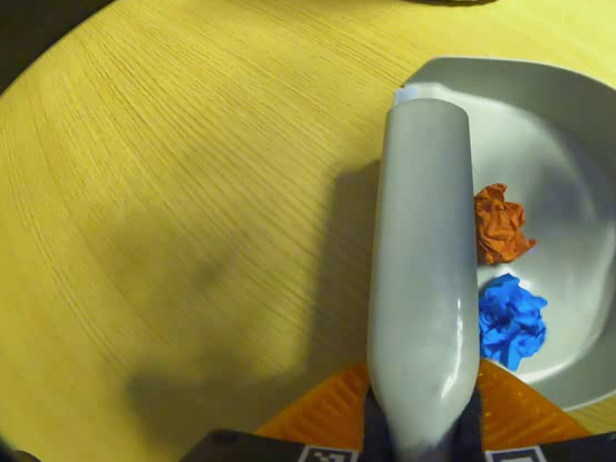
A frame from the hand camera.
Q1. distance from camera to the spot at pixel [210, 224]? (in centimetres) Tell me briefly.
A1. Maybe 20 centimetres.

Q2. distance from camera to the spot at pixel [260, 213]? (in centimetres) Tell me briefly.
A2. Maybe 20 centimetres.

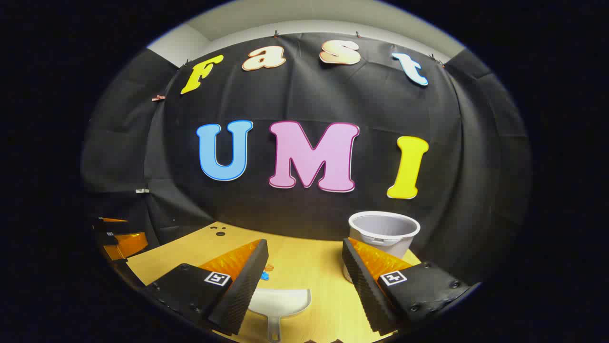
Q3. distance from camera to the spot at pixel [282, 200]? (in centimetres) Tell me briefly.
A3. Maybe 66 centimetres.

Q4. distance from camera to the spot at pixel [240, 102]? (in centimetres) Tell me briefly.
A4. Maybe 58 centimetres.

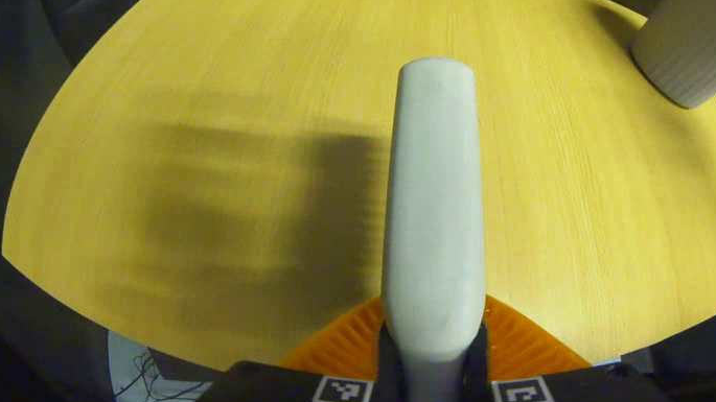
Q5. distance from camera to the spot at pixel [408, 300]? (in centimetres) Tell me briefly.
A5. Maybe 11 centimetres.

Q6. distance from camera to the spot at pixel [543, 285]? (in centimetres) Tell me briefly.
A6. Maybe 22 centimetres.

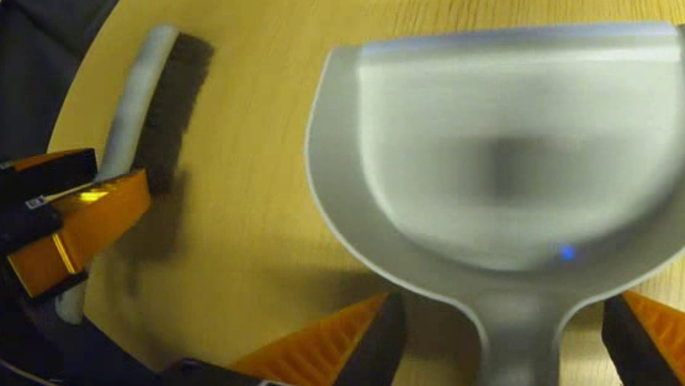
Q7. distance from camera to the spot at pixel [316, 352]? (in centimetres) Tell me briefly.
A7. Maybe 13 centimetres.

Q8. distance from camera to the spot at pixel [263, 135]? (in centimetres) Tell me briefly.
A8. Maybe 28 centimetres.

